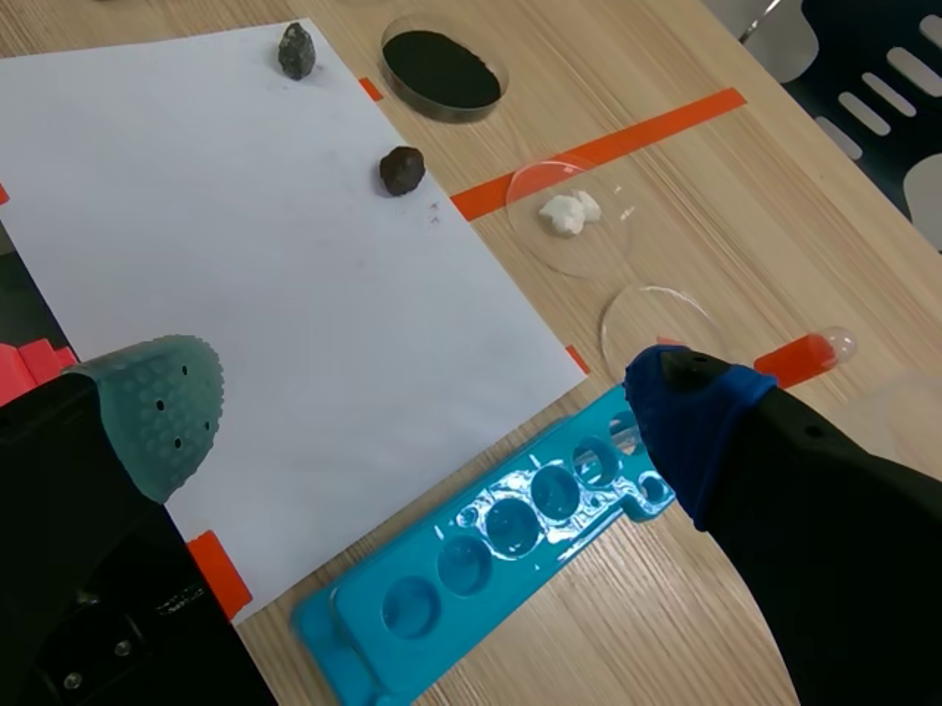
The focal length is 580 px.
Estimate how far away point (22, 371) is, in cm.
20.4
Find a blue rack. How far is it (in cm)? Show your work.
Position in the image: (501, 546)
Opposite edges: (450, 500), (522, 602)
Span in the image = sqrt((522 - 450)^2 + (602 - 500)^2) = 125 px
Actual span: about 4.3 cm
Depth = focal length * actual span / span in the image = 580 * 4.3 / 125 = 20.0 cm
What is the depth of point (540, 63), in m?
0.439
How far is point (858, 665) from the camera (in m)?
0.069
